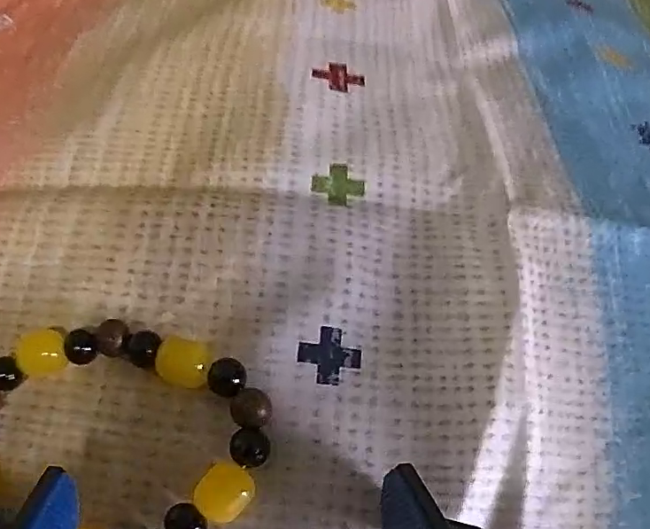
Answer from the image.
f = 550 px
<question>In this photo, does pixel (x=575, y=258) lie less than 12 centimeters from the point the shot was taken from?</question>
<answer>No.</answer>
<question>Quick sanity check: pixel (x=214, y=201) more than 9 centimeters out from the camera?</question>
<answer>Yes.</answer>
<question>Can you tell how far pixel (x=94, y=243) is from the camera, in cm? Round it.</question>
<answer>15 centimeters.</answer>
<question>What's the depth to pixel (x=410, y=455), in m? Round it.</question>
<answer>0.13 meters.</answer>
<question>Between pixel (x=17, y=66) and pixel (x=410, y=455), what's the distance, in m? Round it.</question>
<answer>0.22 meters.</answer>
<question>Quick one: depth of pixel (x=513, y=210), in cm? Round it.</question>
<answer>17 centimeters.</answer>
